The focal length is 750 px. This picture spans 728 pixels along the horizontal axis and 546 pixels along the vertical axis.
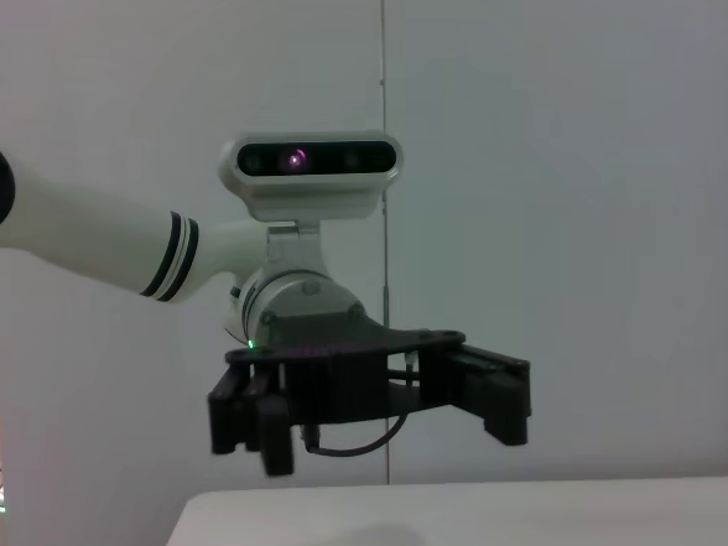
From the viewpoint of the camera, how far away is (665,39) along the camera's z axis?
67.9cm

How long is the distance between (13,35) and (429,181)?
0.373 metres

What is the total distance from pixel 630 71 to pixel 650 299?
211mm

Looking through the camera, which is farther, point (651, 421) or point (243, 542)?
point (651, 421)

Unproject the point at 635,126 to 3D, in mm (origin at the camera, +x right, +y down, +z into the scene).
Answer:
(248, -133, 687)

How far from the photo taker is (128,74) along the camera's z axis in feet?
2.131

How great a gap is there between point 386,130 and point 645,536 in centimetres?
40.3

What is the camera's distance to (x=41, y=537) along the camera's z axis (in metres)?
0.698

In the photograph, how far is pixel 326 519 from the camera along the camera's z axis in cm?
62.9

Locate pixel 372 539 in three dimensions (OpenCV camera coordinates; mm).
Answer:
(6, 211, 594)

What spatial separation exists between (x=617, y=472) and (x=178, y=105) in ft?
1.746

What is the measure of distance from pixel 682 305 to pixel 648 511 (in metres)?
0.194

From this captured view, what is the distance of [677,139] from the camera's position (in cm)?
69.1

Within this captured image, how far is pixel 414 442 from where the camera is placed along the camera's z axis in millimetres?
707

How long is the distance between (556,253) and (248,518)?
361mm

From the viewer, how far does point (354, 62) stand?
2.165ft

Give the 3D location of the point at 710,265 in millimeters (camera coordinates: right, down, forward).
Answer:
(326, -7, 708)

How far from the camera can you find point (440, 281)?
27.17 inches

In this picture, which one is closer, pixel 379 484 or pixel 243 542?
pixel 243 542

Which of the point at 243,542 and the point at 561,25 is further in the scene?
the point at 561,25

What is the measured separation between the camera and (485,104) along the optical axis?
26.49 inches
